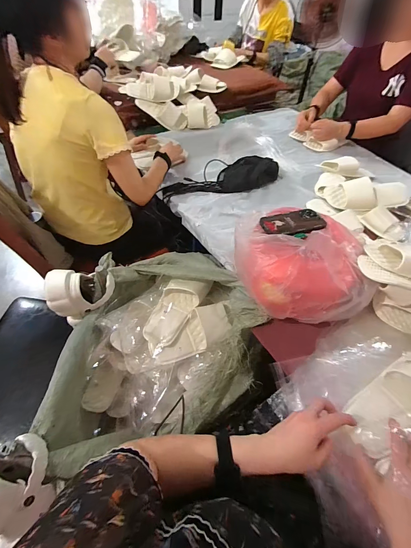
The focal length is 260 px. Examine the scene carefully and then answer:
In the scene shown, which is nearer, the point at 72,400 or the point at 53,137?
the point at 72,400

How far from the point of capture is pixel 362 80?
1342mm

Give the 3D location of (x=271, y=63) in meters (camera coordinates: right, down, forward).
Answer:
(0.488, -1.562, 1.960)

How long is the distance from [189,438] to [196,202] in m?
0.710

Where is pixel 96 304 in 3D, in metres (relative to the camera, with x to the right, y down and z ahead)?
(-0.278, 0.079, 0.674)

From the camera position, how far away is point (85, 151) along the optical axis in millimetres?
763

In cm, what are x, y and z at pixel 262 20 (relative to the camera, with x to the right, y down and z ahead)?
(41.1, -182.9, 190.2)

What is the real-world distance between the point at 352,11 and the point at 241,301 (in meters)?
1.543

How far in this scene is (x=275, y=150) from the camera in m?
1.214

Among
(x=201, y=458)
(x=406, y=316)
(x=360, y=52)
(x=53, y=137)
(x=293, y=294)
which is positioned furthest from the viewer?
(x=360, y=52)

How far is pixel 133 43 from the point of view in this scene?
1566mm

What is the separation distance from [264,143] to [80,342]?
1141mm

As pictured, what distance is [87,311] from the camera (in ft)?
2.200

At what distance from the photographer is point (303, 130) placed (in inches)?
49.99

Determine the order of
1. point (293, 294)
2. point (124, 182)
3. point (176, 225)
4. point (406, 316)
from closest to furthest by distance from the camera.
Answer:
point (293, 294)
point (406, 316)
point (124, 182)
point (176, 225)

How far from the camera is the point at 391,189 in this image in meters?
0.940

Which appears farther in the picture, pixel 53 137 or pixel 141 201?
pixel 141 201

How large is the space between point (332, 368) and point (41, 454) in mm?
561

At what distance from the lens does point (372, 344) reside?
57.4 cm

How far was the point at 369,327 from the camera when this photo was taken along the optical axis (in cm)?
64.3

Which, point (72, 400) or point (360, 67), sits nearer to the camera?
point (72, 400)

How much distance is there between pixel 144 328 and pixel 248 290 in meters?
0.293

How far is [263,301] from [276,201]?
1.669ft
